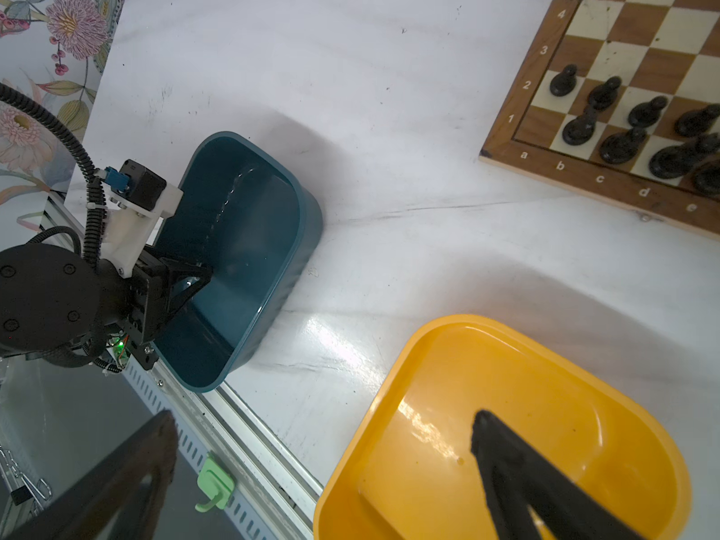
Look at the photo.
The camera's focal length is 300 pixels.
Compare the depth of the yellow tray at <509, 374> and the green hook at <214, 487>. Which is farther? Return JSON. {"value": "green hook"}
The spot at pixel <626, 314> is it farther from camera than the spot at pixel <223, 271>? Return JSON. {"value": false}
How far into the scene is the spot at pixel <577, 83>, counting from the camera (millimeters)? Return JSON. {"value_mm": 241}
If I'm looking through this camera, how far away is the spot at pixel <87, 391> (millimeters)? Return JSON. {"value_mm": 472}
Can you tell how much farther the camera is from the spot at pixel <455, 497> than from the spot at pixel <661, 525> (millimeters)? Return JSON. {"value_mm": 91}
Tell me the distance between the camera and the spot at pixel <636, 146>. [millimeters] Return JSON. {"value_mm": 226}
